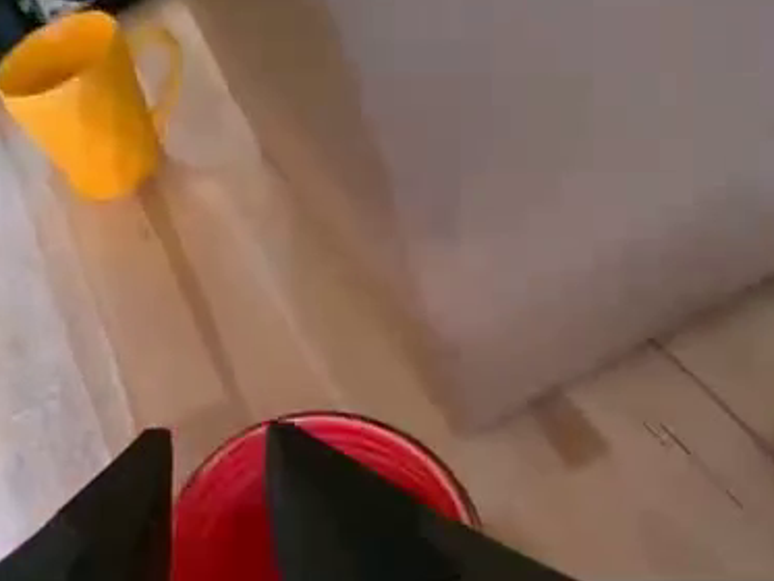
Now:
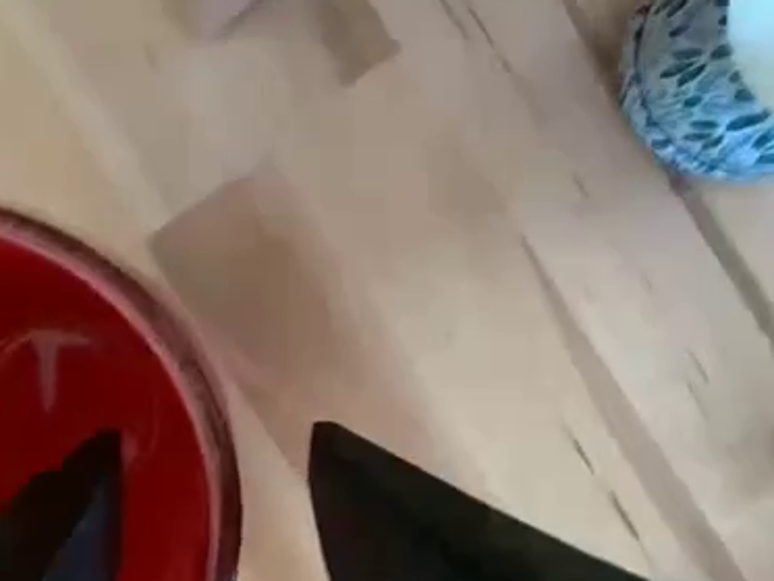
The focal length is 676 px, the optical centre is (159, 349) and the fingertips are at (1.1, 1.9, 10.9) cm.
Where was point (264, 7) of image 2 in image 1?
[509, 421]
